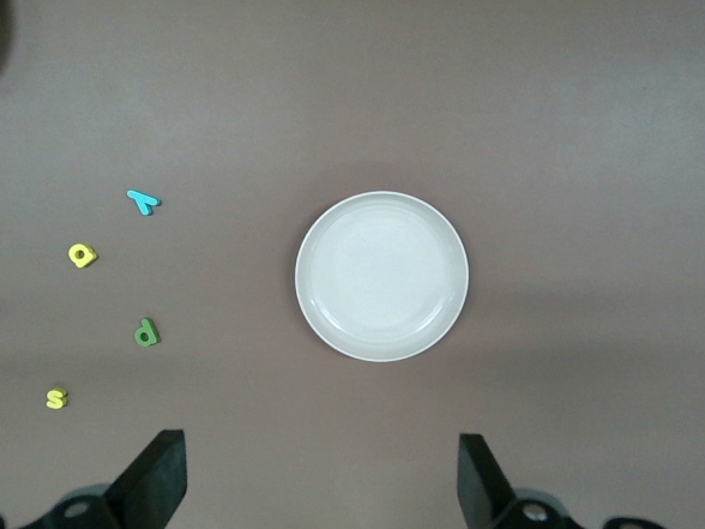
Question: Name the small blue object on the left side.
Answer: A letter Y

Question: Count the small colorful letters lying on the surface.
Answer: Four

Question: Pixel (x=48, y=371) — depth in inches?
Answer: 22.7 inches

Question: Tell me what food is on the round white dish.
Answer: None, the dish is empty.

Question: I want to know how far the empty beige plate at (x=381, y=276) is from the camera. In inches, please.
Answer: 21.7 inches

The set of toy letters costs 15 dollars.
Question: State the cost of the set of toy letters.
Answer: 15 dollars

